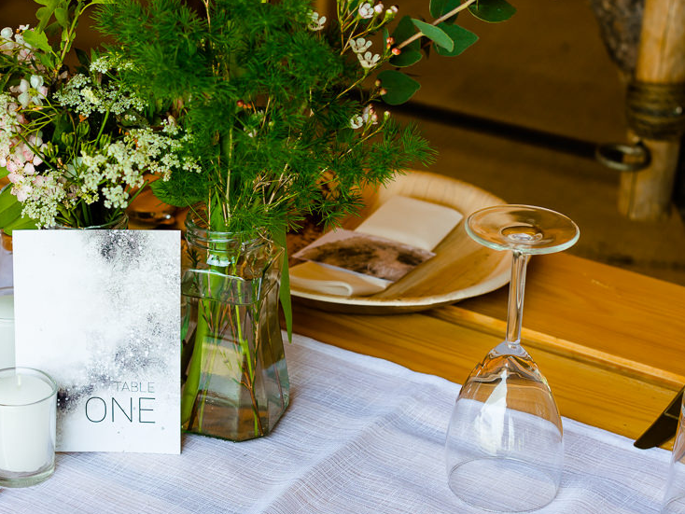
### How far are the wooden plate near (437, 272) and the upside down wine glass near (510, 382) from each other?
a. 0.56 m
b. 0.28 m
b.

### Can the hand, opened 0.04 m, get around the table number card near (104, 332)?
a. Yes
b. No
b.

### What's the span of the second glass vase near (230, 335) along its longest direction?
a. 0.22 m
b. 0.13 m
b.

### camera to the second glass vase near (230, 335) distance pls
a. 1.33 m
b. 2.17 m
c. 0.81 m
a.

